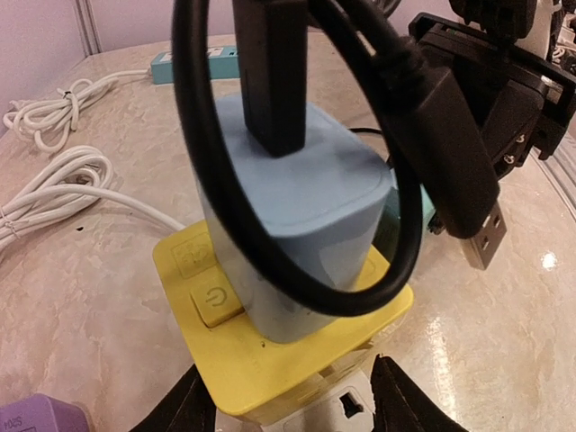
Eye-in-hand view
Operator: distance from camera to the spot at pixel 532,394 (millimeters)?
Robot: 127mm
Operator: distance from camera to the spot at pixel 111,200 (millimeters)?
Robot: 233mm
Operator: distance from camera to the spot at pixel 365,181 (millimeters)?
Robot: 49mm
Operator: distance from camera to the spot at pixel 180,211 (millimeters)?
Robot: 224mm
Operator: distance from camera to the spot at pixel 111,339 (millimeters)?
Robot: 157mm
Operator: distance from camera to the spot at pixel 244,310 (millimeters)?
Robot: 76mm
